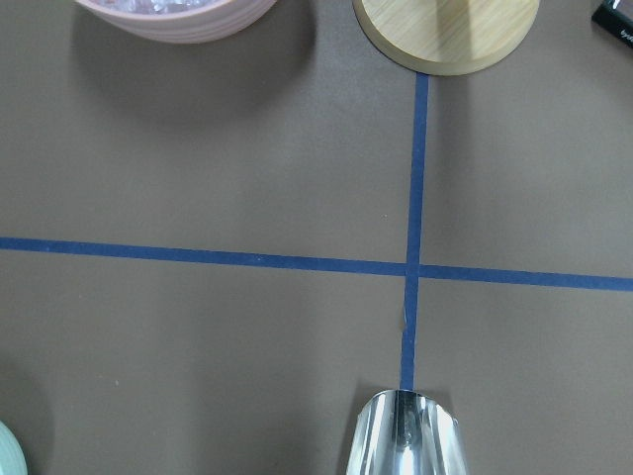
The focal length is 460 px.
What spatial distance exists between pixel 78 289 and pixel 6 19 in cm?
24.0

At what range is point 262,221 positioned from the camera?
14.12 inches

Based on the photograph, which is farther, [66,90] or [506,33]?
[66,90]

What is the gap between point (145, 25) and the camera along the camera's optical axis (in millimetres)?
315

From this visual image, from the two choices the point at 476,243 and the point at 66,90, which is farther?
the point at 66,90

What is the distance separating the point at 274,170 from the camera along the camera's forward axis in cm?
36.2

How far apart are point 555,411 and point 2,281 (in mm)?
437

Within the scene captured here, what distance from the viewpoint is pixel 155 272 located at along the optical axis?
0.36 meters

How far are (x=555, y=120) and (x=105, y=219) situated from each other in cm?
36.3

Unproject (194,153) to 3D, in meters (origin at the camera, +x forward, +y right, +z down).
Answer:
(0.366, -0.099, -0.066)

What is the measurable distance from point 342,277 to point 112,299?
0.18 m

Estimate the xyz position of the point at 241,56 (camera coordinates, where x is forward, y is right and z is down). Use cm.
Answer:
(37.3, -6.2, -14.6)

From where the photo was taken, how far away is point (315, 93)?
14.46 inches

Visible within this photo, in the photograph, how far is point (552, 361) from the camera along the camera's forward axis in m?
0.34

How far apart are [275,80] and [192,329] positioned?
208 millimetres

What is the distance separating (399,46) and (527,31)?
0.346 feet

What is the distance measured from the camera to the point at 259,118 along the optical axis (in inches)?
14.45

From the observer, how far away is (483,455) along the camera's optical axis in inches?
13.17

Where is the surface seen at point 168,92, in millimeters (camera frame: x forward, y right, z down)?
(372, -121, -117)

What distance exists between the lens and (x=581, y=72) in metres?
0.36

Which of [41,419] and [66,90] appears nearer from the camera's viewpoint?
[41,419]
